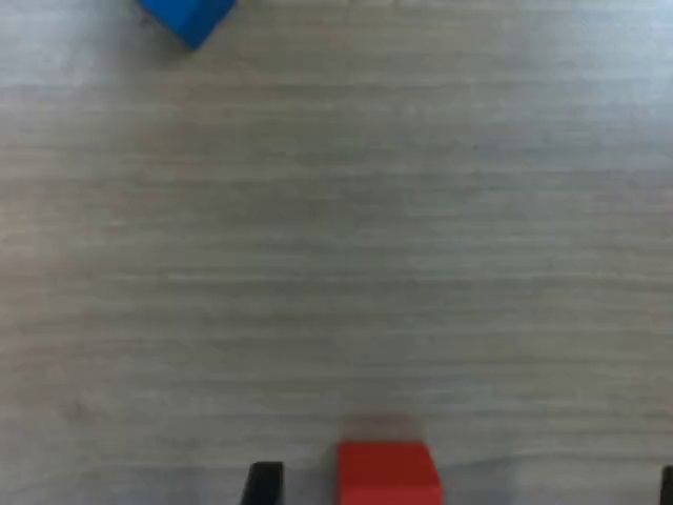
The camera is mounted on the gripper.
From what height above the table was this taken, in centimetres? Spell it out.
seventeen centimetres
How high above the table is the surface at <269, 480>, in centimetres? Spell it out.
four centimetres
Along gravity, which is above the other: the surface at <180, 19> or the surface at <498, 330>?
the surface at <180, 19>
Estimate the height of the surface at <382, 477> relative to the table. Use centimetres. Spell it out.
two centimetres
